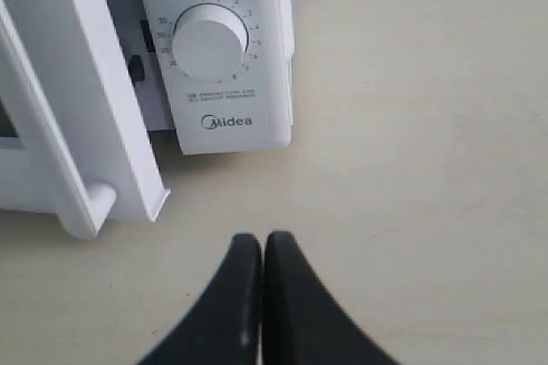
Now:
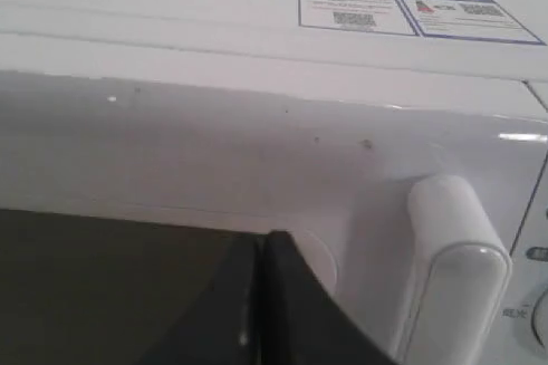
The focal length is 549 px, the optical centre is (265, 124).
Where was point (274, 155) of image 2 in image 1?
out of view
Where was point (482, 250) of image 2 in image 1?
out of view
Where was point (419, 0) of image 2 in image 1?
out of view
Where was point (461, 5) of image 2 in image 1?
out of view
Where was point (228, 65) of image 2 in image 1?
out of view
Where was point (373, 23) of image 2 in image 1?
out of view
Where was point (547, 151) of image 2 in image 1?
out of view
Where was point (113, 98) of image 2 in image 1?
out of view
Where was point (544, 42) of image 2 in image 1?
out of view
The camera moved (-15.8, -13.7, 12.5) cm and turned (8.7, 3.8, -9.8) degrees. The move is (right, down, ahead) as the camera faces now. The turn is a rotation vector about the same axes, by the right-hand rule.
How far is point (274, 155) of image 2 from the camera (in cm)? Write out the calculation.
In image 1: out of view, so can't triangulate
Depth ~ 16.2 cm
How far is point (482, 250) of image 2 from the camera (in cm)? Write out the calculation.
In image 1: out of view, so can't triangulate
Depth ~ 13.4 cm
